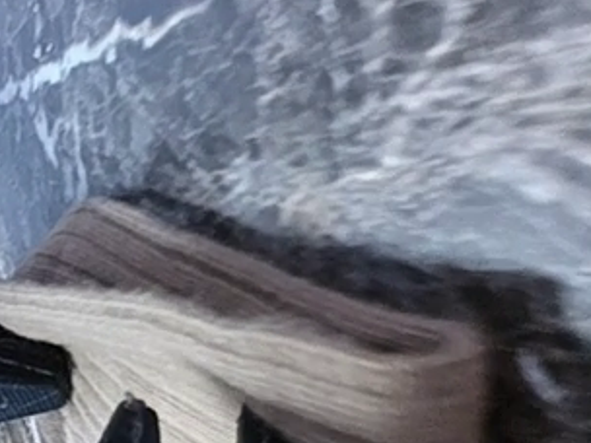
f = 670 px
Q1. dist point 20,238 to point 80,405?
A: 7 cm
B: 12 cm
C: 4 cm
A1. A

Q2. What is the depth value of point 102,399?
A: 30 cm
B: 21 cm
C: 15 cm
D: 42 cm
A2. C

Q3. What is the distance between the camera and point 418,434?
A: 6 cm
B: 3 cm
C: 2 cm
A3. A

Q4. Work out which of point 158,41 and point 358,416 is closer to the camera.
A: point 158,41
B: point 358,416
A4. B

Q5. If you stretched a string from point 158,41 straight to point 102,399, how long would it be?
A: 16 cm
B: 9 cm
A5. B

